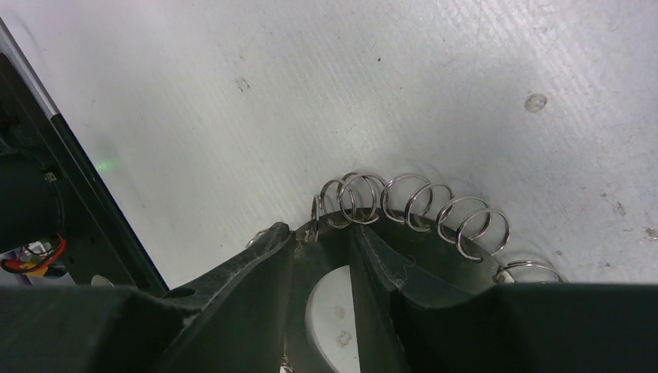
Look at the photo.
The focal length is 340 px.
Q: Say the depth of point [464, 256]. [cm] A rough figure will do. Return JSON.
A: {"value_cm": 14}
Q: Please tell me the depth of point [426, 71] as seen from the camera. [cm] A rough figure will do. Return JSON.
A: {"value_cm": 13}
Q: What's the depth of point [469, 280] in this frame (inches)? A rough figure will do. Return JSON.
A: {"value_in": 6}
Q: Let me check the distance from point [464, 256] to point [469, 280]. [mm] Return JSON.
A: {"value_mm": 11}
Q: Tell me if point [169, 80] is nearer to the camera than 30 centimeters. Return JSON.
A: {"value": true}
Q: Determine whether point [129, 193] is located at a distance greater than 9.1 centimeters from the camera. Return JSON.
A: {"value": true}
